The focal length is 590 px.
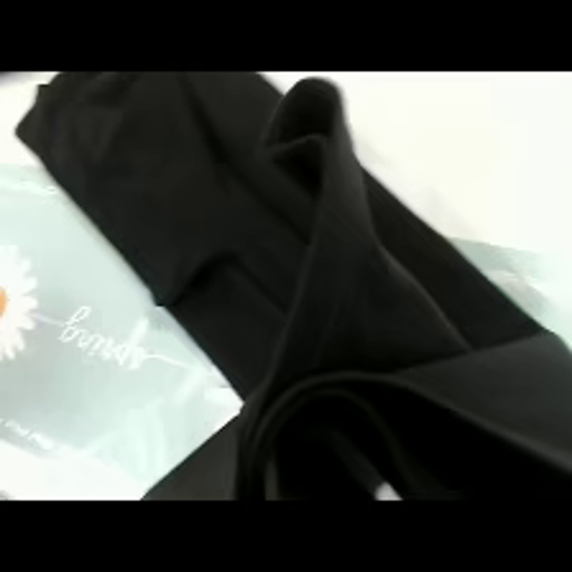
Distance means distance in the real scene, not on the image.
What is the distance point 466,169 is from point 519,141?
3.3 cm

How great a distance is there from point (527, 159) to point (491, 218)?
0.04m

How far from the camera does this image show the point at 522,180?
35.6 centimetres

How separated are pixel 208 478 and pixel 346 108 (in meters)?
0.33

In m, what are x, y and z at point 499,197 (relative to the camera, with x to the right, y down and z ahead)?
(0.155, -0.074, 0.363)

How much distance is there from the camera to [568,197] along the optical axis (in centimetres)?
34.4

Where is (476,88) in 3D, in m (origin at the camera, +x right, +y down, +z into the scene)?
(0.142, -0.144, 0.367)

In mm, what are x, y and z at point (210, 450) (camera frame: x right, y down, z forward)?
(-10, 36, 159)

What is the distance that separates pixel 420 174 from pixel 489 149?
4.3 cm

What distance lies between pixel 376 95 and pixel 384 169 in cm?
5.0

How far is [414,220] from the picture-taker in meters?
0.38

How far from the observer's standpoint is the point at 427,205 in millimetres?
385

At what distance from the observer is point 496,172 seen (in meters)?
0.36

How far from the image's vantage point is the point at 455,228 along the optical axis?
1.237 ft

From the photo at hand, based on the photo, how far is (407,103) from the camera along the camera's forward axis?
0.39 m

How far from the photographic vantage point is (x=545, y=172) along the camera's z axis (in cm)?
34.9

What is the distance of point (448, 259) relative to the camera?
36.9 centimetres

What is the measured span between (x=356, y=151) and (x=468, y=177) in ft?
0.25
